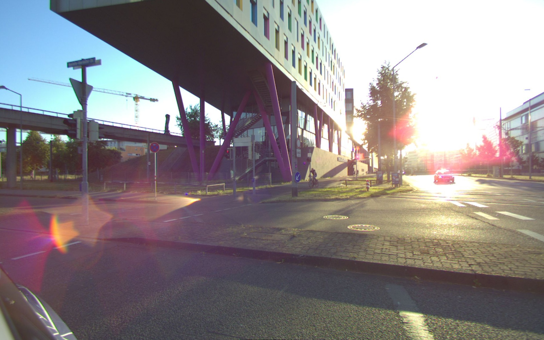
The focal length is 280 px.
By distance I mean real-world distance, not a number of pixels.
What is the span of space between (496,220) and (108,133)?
126 feet

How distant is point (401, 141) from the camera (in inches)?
1214

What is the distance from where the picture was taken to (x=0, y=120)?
25410 millimetres

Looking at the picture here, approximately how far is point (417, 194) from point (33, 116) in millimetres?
34101

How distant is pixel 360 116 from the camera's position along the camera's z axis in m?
31.8

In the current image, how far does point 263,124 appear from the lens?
36.7 metres

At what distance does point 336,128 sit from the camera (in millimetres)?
65296

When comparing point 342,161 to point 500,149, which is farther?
point 342,161

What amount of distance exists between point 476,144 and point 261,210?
175 feet

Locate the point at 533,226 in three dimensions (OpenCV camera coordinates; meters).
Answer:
(5.72, 1.20, 6.08)

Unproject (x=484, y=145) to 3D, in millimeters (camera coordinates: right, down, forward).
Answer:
(36319, -3856, 47373)

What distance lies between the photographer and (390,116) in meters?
29.8

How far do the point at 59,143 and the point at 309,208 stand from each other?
75086mm

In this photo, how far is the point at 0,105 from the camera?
2546cm

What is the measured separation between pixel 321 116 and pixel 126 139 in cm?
3129

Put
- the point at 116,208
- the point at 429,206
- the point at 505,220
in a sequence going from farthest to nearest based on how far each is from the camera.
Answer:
the point at 116,208 > the point at 429,206 > the point at 505,220

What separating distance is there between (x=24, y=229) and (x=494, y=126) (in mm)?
54405

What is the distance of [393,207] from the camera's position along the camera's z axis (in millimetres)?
10030

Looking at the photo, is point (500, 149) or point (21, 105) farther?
point (500, 149)

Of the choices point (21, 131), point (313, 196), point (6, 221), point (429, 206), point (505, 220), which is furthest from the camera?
point (21, 131)

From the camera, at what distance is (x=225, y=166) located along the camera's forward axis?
1834 inches

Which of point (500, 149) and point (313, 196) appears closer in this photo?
point (313, 196)

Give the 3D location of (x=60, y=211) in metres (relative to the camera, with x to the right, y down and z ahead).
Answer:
(-7.93, 1.57, 10.83)
